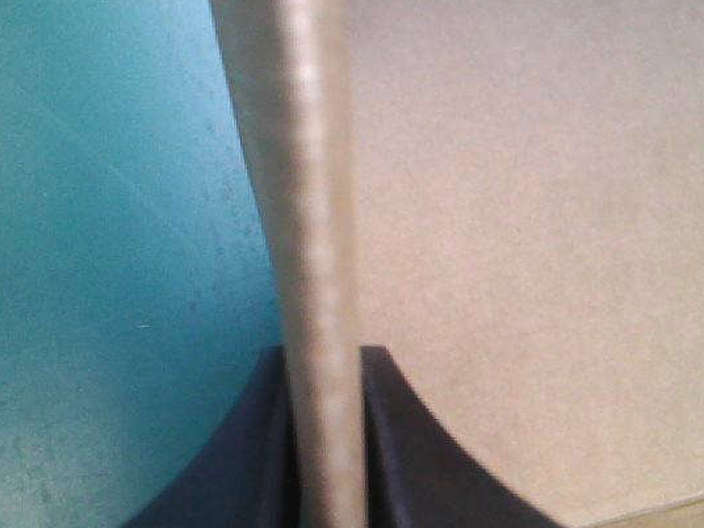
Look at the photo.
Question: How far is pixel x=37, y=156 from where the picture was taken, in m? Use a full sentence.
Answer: From the lens, pixel x=37, y=156 is about 0.291 metres away.

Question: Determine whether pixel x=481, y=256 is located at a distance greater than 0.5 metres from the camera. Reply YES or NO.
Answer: NO

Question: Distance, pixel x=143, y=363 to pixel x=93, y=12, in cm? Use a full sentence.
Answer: Pixel x=93, y=12 lies at a distance from pixel x=143, y=363 of about 16.5 centimetres.

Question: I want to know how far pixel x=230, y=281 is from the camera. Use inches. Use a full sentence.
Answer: The distance between the lens and pixel x=230, y=281 is 11.7 inches.

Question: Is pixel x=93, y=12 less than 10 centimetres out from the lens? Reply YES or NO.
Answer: NO

